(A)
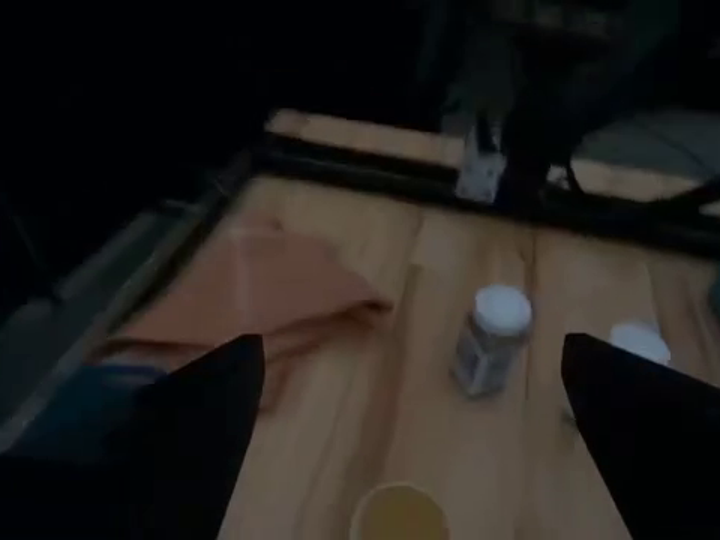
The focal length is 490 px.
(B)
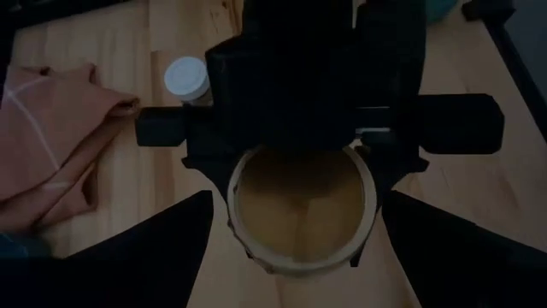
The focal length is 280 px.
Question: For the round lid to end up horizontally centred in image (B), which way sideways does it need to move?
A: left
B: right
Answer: B: right

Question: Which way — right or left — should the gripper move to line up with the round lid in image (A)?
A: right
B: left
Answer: A: right

